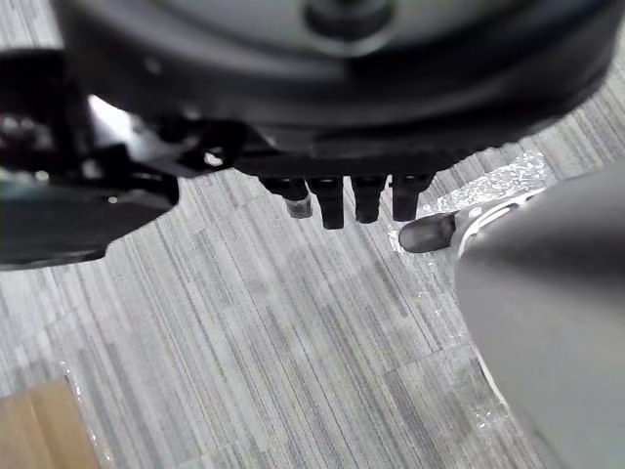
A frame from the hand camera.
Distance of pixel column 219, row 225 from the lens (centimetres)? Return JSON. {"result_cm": 70.8}
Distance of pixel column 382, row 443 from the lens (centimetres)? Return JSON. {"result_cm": 64.4}
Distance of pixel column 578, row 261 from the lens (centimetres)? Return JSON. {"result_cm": 16.5}
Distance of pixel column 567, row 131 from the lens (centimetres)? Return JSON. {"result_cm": 57.5}
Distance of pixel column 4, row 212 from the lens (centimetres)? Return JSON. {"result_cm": 6.6}
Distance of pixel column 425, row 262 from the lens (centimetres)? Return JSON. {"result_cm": 60.1}
